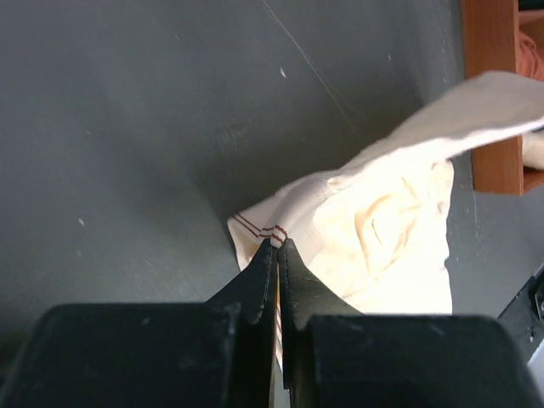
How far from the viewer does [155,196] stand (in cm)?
21.2

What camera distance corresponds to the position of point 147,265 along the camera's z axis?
0.704ft

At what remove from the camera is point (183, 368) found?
3.1 cm

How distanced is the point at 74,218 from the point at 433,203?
299 millimetres

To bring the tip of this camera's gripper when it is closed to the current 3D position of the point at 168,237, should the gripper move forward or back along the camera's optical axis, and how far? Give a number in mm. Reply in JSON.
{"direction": "forward", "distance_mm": 70}

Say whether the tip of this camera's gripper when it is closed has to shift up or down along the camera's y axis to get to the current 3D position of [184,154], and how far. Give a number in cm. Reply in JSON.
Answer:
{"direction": "up", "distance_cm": 5.2}

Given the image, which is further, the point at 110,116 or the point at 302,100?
the point at 302,100

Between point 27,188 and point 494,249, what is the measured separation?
48.5cm

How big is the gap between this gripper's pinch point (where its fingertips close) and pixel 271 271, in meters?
0.047

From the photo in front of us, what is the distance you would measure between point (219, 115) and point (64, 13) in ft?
0.329

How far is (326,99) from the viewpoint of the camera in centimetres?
26.8

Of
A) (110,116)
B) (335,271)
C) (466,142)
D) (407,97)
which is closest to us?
(466,142)

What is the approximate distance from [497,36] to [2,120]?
1.313 ft

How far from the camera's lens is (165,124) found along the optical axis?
0.689ft

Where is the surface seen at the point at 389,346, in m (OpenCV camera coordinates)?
(0.011, 0.014, 0.031)

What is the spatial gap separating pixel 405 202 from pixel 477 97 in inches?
4.11

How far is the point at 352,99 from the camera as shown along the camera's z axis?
0.923ft

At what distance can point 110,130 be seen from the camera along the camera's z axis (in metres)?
0.195

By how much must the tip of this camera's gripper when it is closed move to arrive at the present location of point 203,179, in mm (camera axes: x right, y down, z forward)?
(-51, -36, 77)

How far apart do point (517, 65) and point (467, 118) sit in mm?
161

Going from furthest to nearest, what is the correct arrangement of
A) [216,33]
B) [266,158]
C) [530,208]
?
[530,208], [266,158], [216,33]

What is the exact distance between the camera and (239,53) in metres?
0.228

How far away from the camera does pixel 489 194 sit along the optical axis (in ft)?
1.316

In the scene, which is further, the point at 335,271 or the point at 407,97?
the point at 407,97

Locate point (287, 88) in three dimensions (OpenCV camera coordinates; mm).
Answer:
(9, -87, 250)

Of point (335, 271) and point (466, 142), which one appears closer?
point (466, 142)

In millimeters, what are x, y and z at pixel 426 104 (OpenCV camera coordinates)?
(149, -99, 328)
